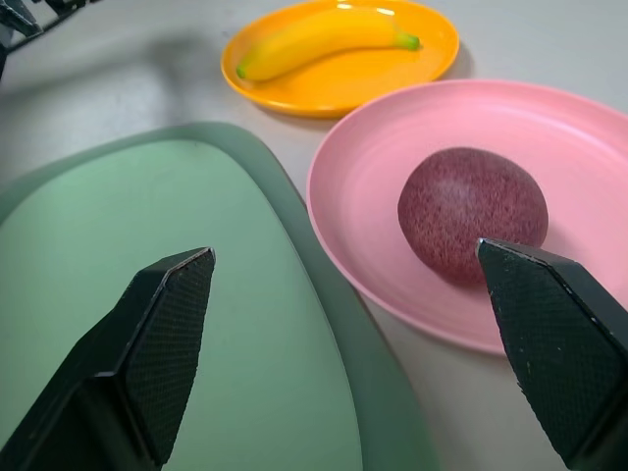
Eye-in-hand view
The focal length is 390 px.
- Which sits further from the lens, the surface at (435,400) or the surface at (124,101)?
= surface at (124,101)
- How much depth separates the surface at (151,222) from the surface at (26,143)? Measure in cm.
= 8.6
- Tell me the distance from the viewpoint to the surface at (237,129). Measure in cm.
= 30.1
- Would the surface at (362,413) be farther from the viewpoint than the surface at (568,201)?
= Nope.
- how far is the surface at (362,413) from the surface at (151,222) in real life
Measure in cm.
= 16.5
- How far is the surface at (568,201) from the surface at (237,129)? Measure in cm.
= 22.7
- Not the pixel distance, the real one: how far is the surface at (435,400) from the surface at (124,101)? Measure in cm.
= 34.8
